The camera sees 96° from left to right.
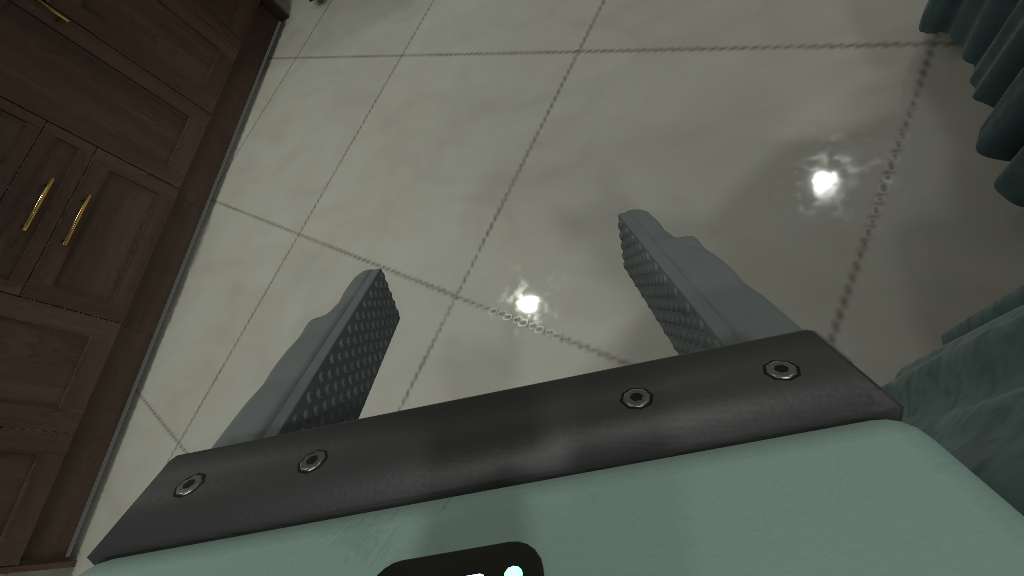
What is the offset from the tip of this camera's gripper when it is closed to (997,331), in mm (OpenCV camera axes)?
(373, 41, 166)

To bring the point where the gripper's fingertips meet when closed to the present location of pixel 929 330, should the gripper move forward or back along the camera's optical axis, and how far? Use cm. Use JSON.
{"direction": "forward", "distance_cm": 55.0}

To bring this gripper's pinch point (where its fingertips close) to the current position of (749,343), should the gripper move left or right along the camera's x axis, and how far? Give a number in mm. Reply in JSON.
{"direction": "right", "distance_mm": 41}

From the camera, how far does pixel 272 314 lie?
1563mm

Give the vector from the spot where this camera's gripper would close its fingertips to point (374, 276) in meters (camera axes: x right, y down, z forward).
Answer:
(-0.049, 0.004, -0.009)

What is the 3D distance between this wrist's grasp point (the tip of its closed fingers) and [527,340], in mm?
893

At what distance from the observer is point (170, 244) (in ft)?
6.381

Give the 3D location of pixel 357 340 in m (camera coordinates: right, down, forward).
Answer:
(-0.049, 0.017, 0.147)

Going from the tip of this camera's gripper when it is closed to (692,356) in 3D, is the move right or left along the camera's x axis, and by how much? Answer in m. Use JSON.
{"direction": "right", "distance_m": 0.032}

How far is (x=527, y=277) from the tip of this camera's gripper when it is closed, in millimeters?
950

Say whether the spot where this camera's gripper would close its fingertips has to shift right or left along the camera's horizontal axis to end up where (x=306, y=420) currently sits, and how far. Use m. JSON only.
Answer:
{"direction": "left", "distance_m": 0.046}

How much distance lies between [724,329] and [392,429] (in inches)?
2.70

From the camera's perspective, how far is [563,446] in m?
0.062

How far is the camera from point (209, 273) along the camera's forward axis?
1863 millimetres

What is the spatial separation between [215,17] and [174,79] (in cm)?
41.2

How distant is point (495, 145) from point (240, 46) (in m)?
1.700

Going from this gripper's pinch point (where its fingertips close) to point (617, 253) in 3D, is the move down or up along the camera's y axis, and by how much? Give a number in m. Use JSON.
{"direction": "up", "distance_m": 0.070}

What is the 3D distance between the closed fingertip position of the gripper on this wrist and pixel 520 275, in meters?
0.961

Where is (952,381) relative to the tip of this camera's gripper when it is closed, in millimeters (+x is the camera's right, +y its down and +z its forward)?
(399, 92, 229)

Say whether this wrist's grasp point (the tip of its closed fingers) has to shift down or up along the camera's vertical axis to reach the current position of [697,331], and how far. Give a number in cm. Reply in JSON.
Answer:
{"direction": "down", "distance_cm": 1.8}
